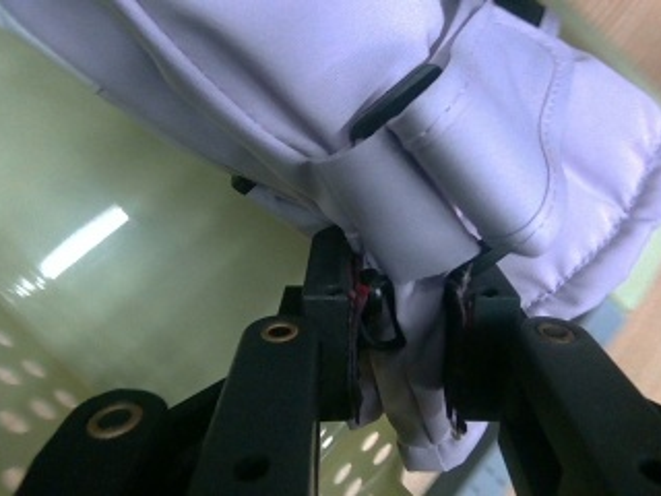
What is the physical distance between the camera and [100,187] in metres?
0.185

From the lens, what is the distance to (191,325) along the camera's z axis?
0.181 meters

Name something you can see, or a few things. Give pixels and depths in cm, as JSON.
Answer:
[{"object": "basket floor", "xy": [98, 207], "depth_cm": 18.3}]

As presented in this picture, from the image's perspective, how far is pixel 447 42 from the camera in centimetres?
7.5

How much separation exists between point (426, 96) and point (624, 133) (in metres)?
0.069

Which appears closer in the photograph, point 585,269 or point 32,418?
point 585,269

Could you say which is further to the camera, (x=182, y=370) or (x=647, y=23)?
(x=647, y=23)

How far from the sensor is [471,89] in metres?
0.068

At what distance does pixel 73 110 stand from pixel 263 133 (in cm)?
15.5

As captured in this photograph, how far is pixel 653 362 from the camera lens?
0.213m

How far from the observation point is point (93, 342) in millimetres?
174

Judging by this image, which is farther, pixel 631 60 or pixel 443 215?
pixel 631 60

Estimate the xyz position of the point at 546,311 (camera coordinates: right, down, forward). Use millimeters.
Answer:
(44, 13, 90)

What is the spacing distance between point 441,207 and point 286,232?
0.417 ft

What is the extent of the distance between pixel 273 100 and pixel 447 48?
0.030m

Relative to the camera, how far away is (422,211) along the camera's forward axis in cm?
7.2

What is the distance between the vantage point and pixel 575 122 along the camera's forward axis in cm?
10.2

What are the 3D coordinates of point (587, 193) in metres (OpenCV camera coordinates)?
(0.061, -0.013, 0.103)
